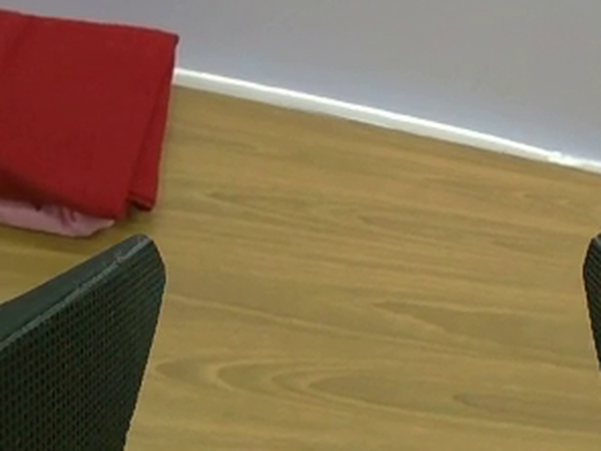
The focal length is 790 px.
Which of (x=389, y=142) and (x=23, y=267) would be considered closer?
(x=23, y=267)

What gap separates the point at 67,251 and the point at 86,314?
43.6cm

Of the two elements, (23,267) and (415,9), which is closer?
(23,267)

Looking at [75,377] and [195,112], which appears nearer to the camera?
[75,377]

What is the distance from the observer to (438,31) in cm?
71.7

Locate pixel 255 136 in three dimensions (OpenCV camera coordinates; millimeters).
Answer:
(-37, -78, 691)

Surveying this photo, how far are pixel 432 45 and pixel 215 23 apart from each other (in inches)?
7.89

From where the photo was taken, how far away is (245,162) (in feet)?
2.16

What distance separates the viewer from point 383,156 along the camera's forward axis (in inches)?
27.97

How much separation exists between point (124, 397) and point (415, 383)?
1.324 feet

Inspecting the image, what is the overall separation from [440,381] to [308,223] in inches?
6.43

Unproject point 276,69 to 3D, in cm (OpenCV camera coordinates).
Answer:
(-2.2, -14.8, 75.0)

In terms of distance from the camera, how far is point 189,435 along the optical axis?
1.514ft

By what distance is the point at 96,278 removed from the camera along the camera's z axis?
0.419 ft

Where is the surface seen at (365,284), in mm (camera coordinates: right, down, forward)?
(48, 42, 581)

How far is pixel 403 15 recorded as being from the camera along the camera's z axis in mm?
708

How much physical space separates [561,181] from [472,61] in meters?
0.15

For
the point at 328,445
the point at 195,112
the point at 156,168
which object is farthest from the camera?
the point at 195,112

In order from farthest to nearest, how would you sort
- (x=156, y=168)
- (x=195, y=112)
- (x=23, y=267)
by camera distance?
(x=195, y=112) > (x=156, y=168) > (x=23, y=267)

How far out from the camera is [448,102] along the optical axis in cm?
76.5

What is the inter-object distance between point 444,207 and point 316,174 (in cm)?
11.3

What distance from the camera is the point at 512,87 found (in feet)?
2.47

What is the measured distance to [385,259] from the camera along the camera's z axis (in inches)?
23.85
